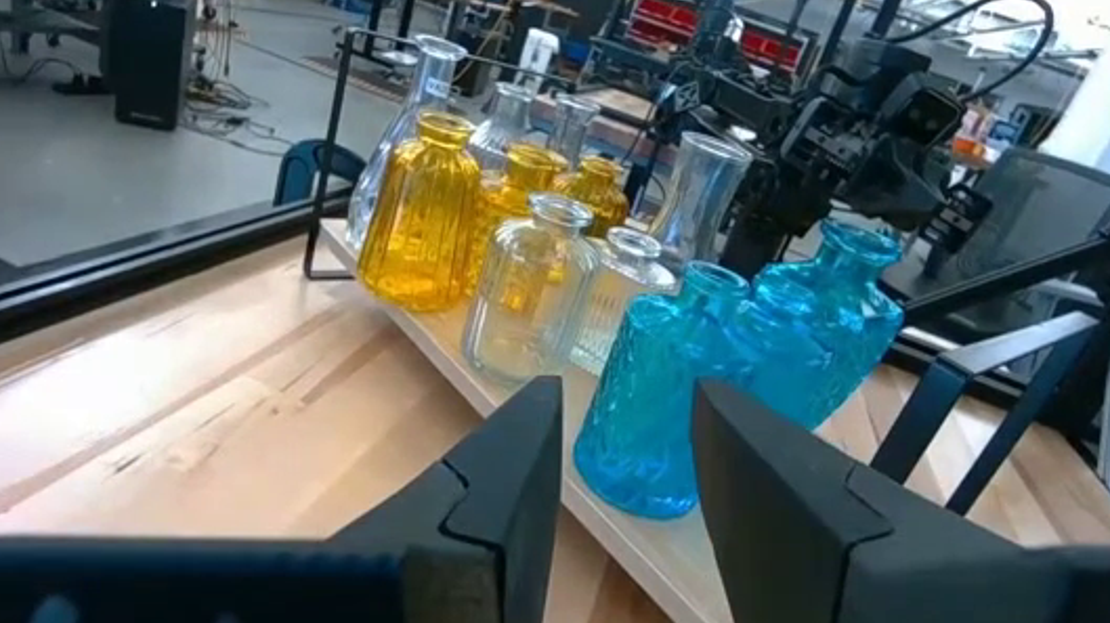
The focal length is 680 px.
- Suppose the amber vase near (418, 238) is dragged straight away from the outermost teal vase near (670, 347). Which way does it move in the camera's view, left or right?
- Left.
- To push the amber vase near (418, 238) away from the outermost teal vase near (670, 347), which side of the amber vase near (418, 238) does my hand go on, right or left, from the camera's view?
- Right.
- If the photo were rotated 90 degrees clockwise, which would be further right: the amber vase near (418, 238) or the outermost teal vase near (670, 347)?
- The amber vase.
